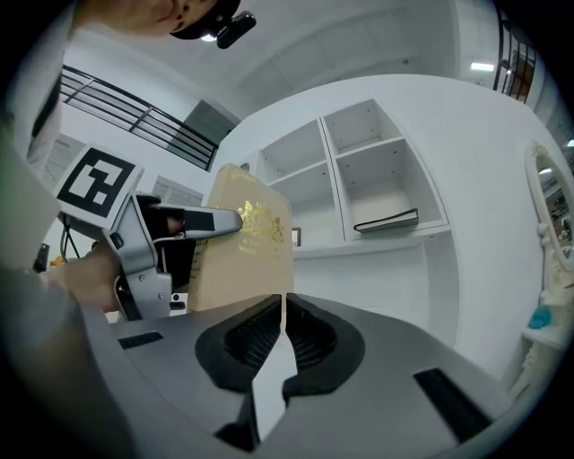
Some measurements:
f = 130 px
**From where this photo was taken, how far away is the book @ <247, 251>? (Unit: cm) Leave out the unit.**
18.0

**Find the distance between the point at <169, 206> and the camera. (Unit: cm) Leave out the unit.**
9.6

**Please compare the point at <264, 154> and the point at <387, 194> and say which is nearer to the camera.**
point at <387, 194>

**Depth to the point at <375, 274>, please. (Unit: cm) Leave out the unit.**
48.1

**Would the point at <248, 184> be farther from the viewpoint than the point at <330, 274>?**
no

